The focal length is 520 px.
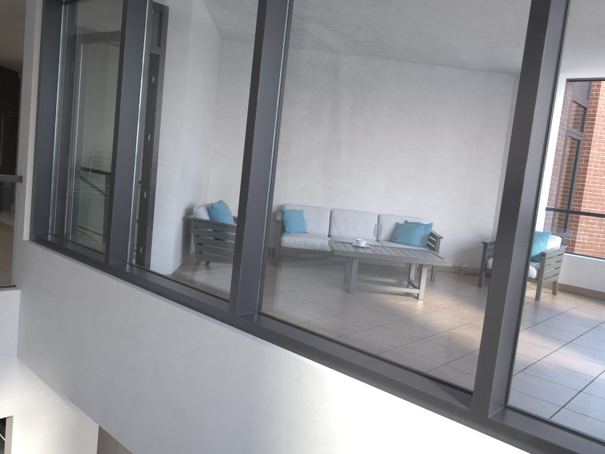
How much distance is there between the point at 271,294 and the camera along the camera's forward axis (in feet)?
8.22

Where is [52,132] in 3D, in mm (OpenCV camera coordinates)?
(-1966, -740, 4116)

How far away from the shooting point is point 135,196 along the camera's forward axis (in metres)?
3.33

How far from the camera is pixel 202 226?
113 inches

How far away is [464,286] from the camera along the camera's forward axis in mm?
1854

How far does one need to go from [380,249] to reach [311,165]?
1.68 feet

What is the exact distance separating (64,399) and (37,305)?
1.12m

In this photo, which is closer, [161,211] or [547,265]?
[547,265]

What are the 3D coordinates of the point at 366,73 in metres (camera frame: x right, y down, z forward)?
(0.26, -0.63, 2.13)

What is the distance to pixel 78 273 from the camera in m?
3.49

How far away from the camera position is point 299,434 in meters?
2.16

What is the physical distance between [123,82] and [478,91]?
2.23 metres

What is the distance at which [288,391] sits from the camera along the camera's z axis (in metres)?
2.20

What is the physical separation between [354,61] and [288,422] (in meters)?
1.53

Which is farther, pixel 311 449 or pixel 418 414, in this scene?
pixel 311 449

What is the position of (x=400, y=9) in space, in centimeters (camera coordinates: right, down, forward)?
(38, -84, 203)

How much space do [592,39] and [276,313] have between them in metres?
1.66

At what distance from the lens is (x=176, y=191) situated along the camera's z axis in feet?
9.93

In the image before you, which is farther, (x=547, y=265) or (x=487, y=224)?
(x=487, y=224)

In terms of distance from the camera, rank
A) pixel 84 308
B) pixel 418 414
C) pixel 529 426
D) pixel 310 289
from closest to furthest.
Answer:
pixel 529 426
pixel 418 414
pixel 310 289
pixel 84 308

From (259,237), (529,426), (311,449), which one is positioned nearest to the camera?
(529,426)

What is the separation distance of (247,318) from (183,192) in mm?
915

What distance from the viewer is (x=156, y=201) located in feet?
10.4
